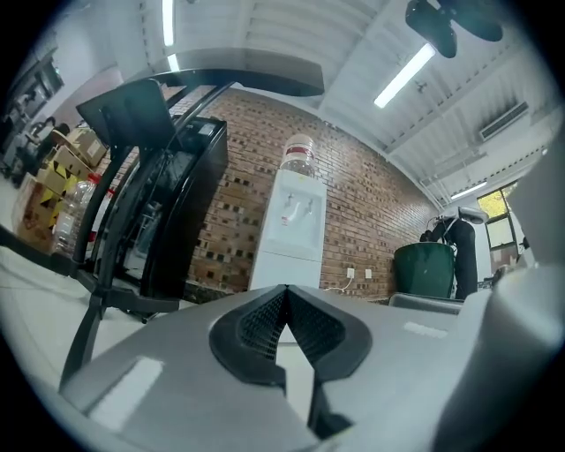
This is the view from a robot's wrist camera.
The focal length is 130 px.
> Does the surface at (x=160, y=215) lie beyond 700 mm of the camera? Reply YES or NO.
NO.
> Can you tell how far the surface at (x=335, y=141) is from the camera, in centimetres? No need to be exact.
155 cm.
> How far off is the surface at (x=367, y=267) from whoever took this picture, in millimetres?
1162 mm.
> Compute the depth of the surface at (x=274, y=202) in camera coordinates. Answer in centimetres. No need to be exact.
61 cm.
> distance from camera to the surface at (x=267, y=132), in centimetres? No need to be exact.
122 cm.
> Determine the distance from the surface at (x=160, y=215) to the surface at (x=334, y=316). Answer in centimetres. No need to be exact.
61 cm.
